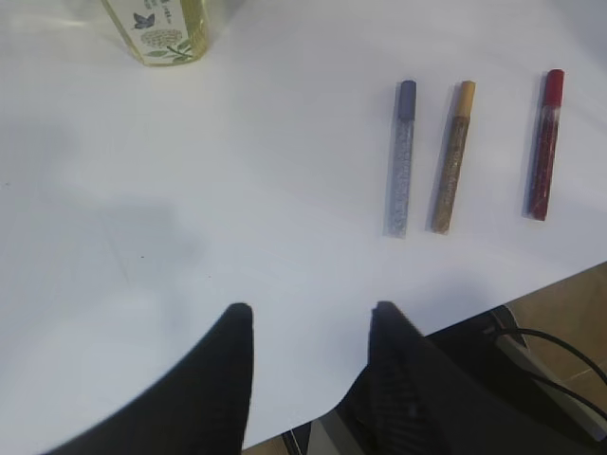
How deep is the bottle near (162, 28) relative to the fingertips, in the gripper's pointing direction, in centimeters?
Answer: 24.4 cm
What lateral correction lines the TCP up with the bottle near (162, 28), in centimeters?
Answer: Left: 10.1 cm
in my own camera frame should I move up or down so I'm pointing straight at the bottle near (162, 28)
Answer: Up
